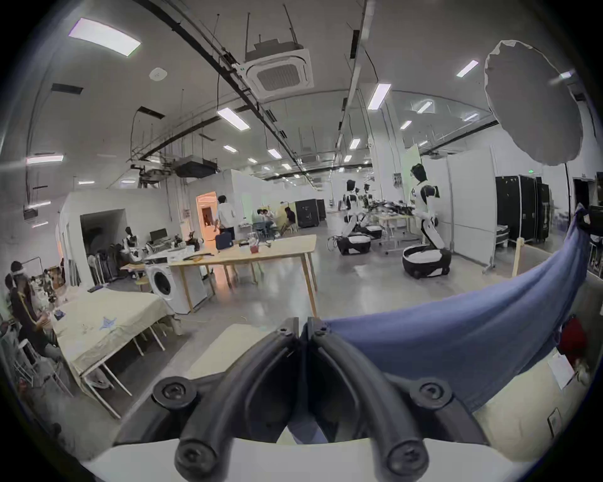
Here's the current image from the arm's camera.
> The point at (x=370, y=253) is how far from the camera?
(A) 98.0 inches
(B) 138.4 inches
(B) 138.4 inches
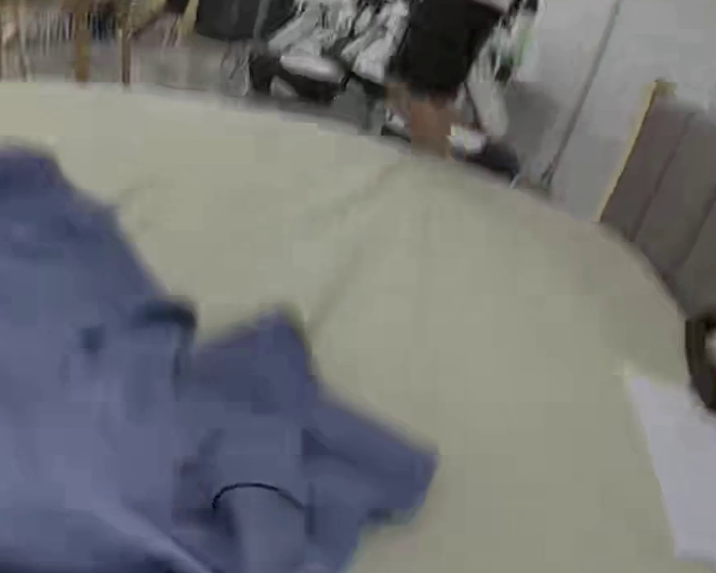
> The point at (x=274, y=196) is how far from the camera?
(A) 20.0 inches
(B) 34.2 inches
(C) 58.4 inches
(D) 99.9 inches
(A) 20.0 inches
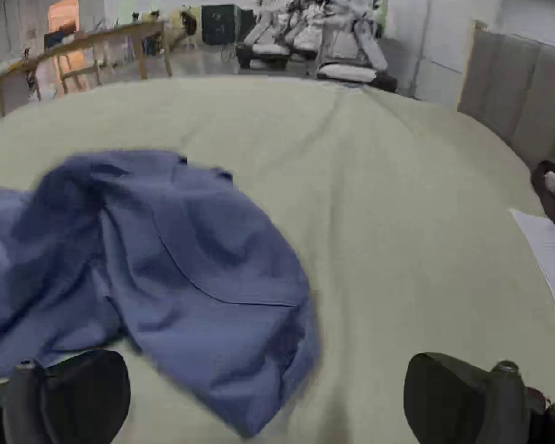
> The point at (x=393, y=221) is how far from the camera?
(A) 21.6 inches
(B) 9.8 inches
(B) 9.8 inches
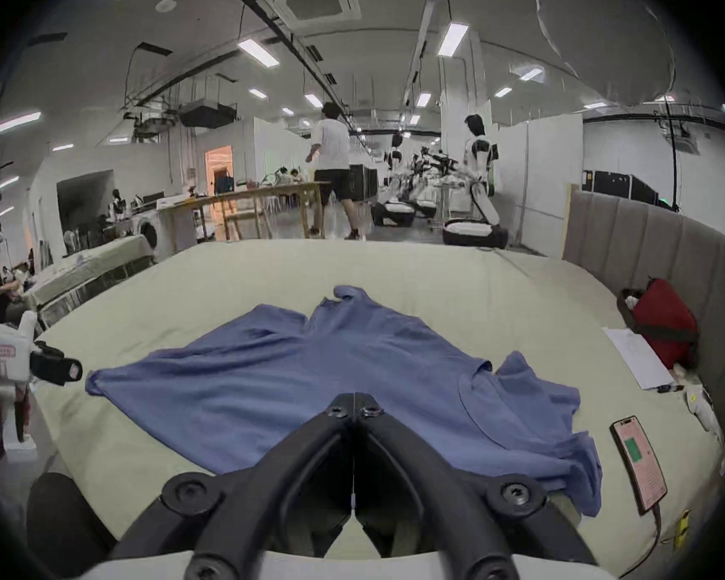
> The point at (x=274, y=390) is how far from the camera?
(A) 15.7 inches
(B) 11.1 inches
(B) 11.1 inches
